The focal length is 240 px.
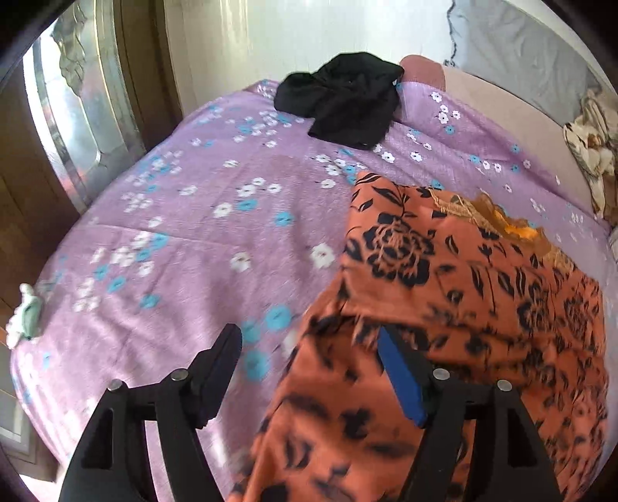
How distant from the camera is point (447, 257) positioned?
0.625ft

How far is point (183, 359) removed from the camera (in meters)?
0.15

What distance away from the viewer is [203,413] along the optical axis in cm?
6.1

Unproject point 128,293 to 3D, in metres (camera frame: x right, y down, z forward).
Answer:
(-0.177, 0.028, 0.183)

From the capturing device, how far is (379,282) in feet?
0.58

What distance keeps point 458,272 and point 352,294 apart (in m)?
0.10

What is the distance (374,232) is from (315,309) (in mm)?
88

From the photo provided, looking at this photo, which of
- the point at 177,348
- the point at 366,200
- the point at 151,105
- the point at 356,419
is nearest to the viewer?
the point at 356,419

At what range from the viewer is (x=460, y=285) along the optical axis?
6.85 inches

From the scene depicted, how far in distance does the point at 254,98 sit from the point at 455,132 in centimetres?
49.5

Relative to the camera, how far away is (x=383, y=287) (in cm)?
17.4

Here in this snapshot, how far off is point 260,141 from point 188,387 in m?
0.40

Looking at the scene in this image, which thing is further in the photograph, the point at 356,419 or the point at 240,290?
the point at 240,290

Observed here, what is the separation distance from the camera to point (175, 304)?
0.18 m

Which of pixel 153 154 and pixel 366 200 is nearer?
pixel 366 200

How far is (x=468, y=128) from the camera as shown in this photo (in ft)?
1.20

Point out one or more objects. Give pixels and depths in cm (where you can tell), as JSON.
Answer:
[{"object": "white wall", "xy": [251, 39]}, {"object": "purple bedsheet", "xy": [201, 231], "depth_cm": 23.7}, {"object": "small pale green cloth", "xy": [25, 313]}, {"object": "brown-and-cream patterned blanket", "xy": [595, 151]}, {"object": "orange floral garment", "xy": [463, 309], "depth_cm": 16.0}]

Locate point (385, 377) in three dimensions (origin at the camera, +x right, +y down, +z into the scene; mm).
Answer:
(52, 76, 141)
